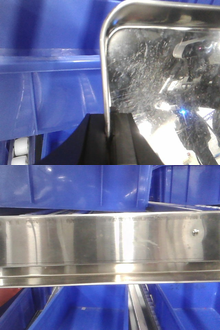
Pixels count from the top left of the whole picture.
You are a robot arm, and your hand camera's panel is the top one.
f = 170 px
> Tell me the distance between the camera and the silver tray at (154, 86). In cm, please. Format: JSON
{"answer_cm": 15.8}
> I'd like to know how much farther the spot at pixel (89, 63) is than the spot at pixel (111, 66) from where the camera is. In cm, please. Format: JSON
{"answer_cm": 9.0}
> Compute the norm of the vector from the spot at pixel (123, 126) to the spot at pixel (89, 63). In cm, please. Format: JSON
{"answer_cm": 15.3}
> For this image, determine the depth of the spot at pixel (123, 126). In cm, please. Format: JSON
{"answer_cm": 9.1}
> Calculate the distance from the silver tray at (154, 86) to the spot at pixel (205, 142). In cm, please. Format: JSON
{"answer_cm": 8.7}
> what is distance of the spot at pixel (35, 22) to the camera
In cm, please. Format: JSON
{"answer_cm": 45.2}
